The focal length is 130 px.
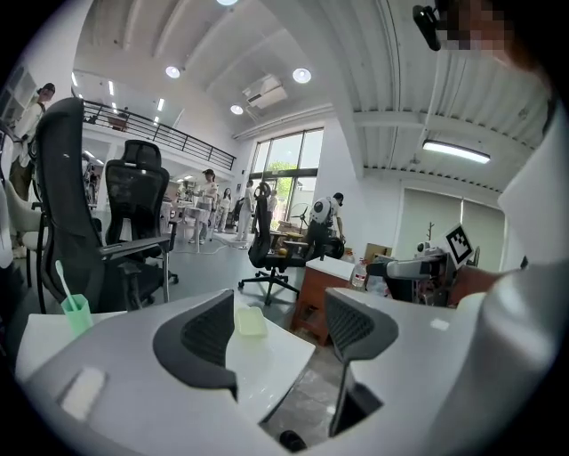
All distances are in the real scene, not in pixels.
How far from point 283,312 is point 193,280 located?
1.00 metres

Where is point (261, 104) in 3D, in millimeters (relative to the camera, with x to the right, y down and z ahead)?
(-781, -4747, 4167)

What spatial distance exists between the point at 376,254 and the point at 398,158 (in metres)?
2.20

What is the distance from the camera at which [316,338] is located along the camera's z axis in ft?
3.69

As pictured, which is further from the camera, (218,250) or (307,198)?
(307,198)

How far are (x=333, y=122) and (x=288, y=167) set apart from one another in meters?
2.30

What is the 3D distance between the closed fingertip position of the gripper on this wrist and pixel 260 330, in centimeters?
35.3

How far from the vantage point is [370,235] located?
3009 millimetres

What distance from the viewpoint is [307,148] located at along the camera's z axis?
4539 millimetres

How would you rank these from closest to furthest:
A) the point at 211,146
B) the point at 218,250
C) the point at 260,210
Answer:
1. the point at 260,210
2. the point at 218,250
3. the point at 211,146

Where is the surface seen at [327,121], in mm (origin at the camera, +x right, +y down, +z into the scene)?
(1578, -3595, 3809)

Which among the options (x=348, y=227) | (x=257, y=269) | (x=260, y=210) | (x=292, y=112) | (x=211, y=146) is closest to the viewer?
(x=260, y=210)

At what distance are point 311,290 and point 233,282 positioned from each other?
35.10 inches

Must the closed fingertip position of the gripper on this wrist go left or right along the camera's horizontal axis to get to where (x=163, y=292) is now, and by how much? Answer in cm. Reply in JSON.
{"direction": "left", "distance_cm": 61.2}

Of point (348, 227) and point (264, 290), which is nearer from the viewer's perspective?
point (264, 290)

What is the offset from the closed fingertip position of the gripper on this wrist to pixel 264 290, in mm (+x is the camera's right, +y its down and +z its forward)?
(-207, 692, 1333)

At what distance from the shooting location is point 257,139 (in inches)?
225.26

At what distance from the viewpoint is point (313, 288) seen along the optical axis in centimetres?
116.3

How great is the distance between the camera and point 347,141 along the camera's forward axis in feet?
6.30

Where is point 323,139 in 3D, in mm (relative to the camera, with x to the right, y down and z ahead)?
(1360, -2846, 3868)

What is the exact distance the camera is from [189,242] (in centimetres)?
245.3

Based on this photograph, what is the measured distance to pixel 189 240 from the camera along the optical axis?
250.8 cm

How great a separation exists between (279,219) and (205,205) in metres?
2.86

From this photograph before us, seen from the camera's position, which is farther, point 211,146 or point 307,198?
point 211,146

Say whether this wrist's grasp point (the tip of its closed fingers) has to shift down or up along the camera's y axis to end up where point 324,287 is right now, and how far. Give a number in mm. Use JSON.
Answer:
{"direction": "down", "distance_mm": 496}

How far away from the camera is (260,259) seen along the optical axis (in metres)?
1.20

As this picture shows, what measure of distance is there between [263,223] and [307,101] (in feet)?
18.00
